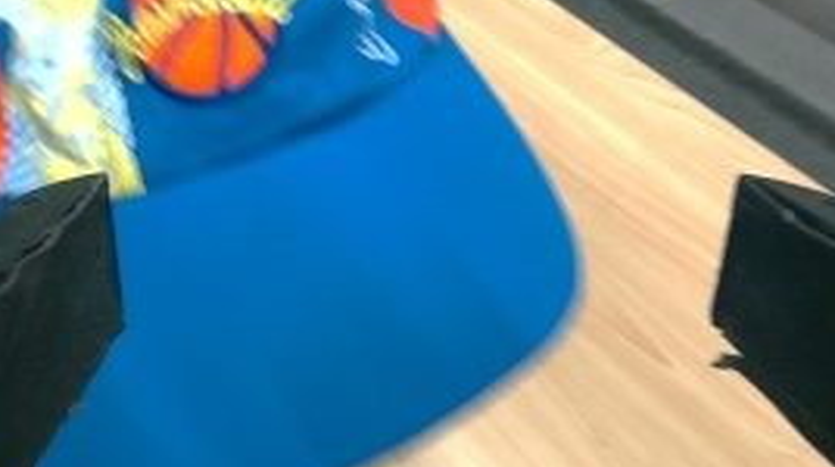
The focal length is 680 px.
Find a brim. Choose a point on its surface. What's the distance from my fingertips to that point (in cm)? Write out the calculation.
Where the fingertips would meet: pixel (410, 197), depth ≈ 11.2 cm
Brim: pixel (350, 272), depth ≈ 14.2 cm
Forward = object depth − fingertip depth = 14.2 − 11.2 = 3.0 cm
Right of the fingertips ≈ -1.0 cm
Down from the fingertips ≈ 1.7 cm
Distance = √(forward² + right² + down²) = √(3.0² + (-1.0)² + 1.7²) = 3.6 cm
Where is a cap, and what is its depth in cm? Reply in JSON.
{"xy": [172, 35], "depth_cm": 14.8}
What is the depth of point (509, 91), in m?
0.494
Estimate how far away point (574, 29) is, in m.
0.541
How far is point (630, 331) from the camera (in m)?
0.384
